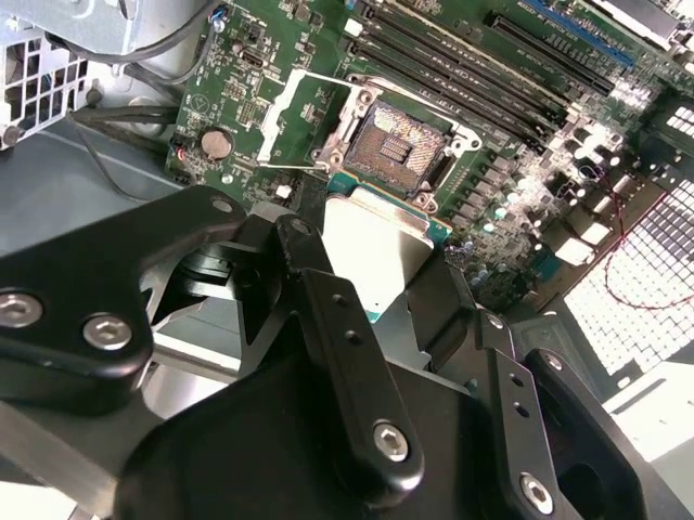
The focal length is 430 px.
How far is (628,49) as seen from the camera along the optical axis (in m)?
0.221

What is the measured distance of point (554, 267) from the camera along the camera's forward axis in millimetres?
338

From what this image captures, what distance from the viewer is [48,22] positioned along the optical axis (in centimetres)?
18.5

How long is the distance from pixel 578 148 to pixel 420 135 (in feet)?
0.355

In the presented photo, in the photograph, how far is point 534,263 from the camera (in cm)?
35.0

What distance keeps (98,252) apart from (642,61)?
28.2 cm

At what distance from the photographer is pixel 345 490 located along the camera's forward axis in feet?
0.201

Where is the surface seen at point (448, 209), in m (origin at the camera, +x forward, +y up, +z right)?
(0.325, 0.037, 0.078)

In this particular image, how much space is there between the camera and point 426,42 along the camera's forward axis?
257 mm

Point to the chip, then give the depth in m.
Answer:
(374, 255), 0.152 m

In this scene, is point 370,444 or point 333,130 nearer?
point 370,444

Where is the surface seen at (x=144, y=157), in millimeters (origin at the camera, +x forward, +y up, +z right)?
(316, 74, -149)

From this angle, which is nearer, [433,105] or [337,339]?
[337,339]

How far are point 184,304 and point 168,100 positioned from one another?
24.1cm

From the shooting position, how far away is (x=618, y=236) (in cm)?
29.7

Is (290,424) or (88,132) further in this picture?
(88,132)

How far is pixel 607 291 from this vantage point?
0.956ft

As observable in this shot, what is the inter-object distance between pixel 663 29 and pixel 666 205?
4.82 inches
